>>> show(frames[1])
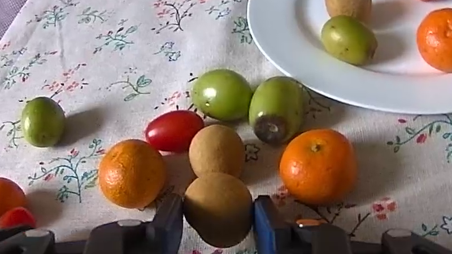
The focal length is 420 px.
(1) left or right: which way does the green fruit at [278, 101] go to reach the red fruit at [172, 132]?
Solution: left
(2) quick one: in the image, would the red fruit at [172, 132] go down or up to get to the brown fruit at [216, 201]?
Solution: down
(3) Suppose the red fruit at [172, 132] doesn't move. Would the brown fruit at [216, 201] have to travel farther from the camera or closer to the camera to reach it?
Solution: farther
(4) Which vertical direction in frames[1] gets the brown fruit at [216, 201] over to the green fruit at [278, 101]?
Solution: up
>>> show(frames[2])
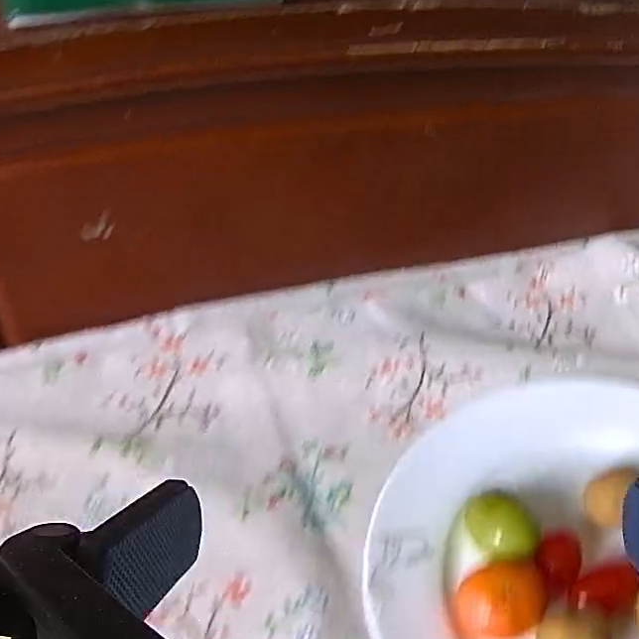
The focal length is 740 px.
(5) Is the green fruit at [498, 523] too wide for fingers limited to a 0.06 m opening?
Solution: nope
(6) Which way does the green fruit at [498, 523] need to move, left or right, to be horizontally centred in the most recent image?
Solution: left
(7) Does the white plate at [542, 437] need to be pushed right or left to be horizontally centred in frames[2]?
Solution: left
